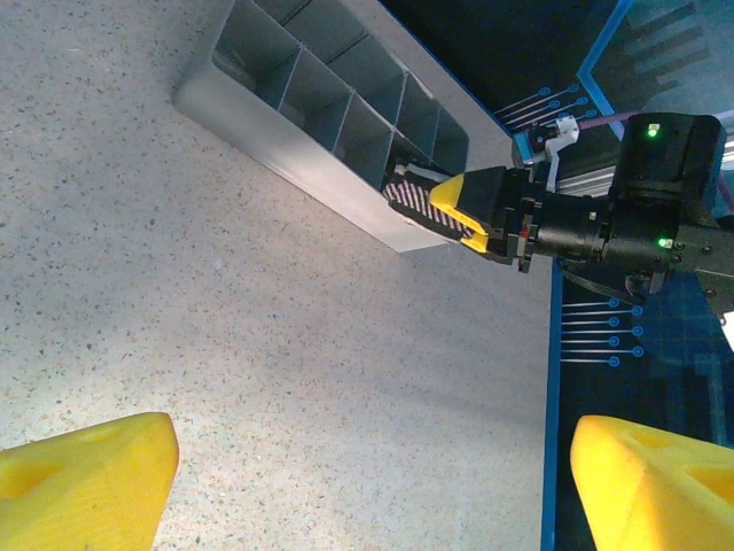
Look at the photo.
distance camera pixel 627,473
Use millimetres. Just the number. 74
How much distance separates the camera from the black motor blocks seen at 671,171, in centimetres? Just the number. 33.0
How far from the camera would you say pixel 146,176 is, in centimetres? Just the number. 35.9
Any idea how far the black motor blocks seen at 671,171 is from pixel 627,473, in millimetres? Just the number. 333
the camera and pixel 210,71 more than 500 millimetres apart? No
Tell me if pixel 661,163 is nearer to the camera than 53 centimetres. Yes
